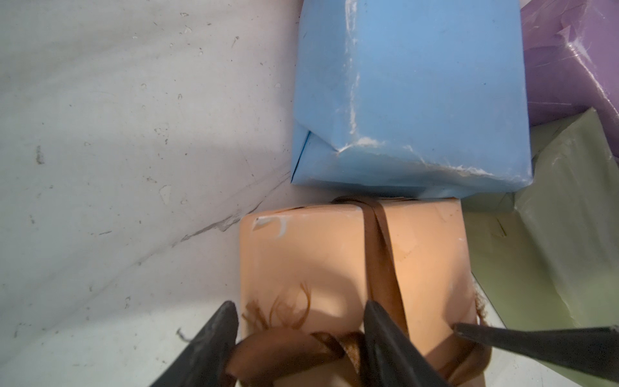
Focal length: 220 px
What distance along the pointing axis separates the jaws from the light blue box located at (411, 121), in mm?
Roughly 43 mm.

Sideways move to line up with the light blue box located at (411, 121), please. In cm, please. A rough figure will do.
5 cm to the right.

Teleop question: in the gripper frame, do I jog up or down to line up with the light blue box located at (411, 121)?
Up.

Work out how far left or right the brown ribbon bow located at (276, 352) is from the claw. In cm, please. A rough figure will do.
1 cm to the left.

